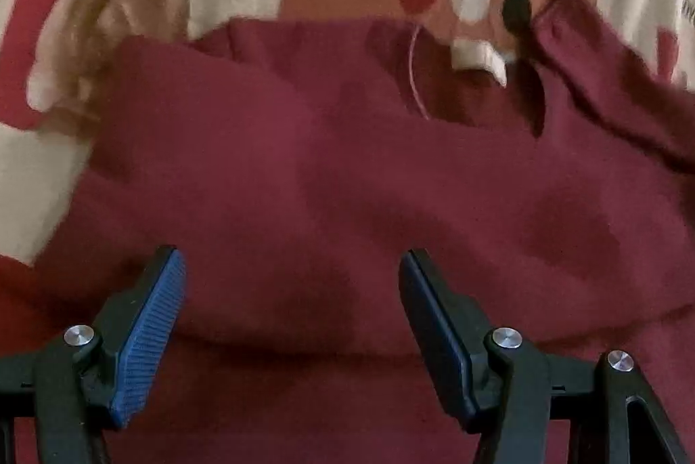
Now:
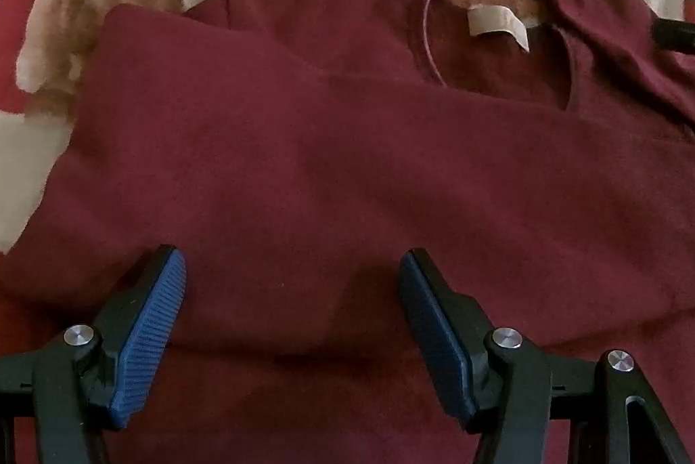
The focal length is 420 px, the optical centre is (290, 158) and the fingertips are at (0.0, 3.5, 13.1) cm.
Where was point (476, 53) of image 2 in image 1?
[457, 86]
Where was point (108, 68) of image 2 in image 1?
[121, 93]
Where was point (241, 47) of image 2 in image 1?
[243, 77]
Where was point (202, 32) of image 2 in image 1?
[208, 63]
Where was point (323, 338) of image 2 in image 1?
[321, 336]
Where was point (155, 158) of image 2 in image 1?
[168, 175]
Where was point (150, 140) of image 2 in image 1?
[167, 163]
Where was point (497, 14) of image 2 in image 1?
[478, 49]
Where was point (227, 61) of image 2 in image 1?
[232, 93]
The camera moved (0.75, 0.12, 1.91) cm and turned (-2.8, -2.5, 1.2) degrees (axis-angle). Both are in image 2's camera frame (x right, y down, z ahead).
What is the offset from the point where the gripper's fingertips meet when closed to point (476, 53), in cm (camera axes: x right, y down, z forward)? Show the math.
Same point in image 1: (457, 86)
Lens distortion: too large to triangulate
Depth ≈ 21.2 cm
Right of the camera ≈ 10.3 cm
Down from the camera ≈ -5.8 cm
From the fingertips = (right, down, depth) − fingertips = (10.3, -5.8, 21.2) − (0.0, 3.5, 13.1) = (10.3, -9.3, 8.1) cm
Between the fingers? no
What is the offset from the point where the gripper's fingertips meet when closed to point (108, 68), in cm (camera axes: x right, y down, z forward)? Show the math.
Same point in image 1: (121, 93)
Lens distortion: too large to triangulate
Depth ≈ 15.7 cm
Right of the camera ≈ -7.4 cm
Down from the camera ≈ -3.7 cm
From the fingertips = (right, down, depth) − fingertips = (-7.4, -3.7, 15.7) − (0.0, 3.5, 13.1) = (-7.4, -7.2, 2.6) cm
Between the fingers? no
